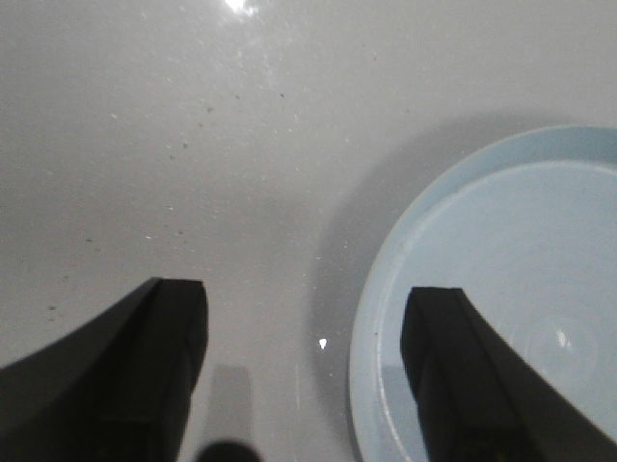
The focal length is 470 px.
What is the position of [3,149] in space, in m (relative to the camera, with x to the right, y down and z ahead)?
(-0.119, -0.023, 0.186)

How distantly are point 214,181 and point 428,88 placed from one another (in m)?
0.097

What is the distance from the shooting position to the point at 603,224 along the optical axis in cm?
20.0

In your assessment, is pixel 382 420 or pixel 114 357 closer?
pixel 114 357

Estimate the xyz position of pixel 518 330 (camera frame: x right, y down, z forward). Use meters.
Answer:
(0.085, 0.049, 0.195)

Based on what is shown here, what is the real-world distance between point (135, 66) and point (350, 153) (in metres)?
0.094

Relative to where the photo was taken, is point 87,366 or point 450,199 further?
point 450,199

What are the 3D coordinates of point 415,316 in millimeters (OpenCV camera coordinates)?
(24, 24, 107)

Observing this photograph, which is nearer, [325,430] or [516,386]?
[516,386]

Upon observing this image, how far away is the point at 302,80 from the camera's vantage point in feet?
0.643

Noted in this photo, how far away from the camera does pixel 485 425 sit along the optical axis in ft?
0.236

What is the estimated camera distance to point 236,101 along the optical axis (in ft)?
0.635

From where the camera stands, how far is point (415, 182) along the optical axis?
7.71 inches

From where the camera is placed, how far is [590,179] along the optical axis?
0.201 m

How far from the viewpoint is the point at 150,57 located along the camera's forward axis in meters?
0.193

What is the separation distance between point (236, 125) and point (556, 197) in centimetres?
13.7

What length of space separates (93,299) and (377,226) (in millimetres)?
115

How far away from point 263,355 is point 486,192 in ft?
0.370

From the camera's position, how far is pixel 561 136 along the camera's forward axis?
0.199 m

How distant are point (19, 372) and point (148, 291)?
0.105 ft

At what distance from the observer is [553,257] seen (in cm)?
19.8
